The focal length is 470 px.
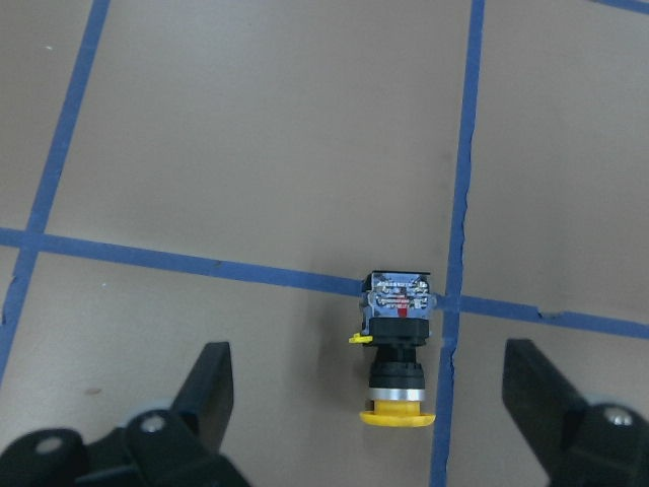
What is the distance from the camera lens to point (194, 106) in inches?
11.30

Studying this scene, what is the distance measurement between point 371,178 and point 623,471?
22.7 cm

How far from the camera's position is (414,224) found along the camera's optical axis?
29.0cm

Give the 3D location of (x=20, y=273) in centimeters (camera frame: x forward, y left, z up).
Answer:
(25.4, 16.8, -1.7)

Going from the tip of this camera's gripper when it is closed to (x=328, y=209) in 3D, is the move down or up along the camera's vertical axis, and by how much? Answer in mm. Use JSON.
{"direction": "up", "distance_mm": 58}

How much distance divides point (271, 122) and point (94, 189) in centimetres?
10.9

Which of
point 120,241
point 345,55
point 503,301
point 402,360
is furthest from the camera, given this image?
point 345,55

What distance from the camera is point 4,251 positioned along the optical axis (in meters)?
0.256

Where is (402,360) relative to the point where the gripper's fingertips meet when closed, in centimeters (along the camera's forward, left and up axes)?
(8.5, -2.4, -2.2)

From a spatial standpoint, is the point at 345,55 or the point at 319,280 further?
the point at 345,55

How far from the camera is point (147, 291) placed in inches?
10.27

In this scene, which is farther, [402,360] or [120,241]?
[120,241]

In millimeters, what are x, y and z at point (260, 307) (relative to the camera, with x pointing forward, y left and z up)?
(267, 41, -37)

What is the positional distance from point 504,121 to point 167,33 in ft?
0.731

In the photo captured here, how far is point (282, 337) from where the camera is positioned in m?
0.265

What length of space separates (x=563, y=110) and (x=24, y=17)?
0.348 metres

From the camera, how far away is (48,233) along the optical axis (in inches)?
10.26

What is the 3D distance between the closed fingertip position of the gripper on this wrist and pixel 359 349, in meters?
0.113

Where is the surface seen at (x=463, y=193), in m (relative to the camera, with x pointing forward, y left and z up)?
(0.299, -0.083, 0.031)

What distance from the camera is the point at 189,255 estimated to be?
10.55 inches

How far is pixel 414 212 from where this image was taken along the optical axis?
0.956 feet

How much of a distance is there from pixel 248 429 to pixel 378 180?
16.1 cm

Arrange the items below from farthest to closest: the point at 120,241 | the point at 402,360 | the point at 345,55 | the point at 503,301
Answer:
the point at 345,55, the point at 503,301, the point at 120,241, the point at 402,360

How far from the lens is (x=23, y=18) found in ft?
0.934

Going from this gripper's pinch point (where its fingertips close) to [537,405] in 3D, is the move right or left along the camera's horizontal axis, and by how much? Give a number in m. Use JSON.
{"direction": "right", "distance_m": 0.042}

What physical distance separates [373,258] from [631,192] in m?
0.183

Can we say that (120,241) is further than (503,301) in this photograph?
No
